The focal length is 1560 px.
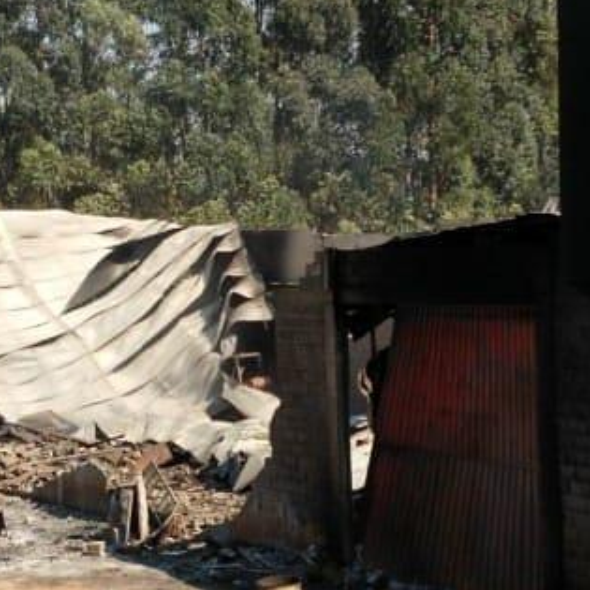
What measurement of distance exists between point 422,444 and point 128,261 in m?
13.6

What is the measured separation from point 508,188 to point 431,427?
117 ft

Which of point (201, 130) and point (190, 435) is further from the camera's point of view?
point (201, 130)

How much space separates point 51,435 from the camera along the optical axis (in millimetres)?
24596

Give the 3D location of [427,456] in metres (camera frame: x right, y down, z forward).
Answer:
(1.21, 1.47, 14.31)

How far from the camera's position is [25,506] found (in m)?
20.7

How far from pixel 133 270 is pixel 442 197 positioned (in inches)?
875

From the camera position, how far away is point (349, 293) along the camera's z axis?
15.1 meters

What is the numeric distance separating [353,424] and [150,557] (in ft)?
14.7

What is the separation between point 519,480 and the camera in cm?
1304

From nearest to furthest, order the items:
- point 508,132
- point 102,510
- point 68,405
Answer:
point 102,510
point 68,405
point 508,132

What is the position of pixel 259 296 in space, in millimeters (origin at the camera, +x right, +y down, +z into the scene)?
(-579, 34, 25390)

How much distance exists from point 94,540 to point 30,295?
10.4 m

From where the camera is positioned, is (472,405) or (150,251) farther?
(150,251)

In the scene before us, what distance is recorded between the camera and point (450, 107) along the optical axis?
47763 millimetres

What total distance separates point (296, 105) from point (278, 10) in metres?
3.52

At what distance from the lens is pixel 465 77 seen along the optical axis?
47.8m

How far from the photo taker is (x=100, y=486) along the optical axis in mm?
19662

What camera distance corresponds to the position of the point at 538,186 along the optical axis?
1982 inches

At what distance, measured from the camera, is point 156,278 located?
26.6 meters

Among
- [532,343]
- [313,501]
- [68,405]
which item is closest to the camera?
[532,343]

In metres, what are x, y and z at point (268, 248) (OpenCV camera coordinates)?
(-0.44, -0.77, 25.92)
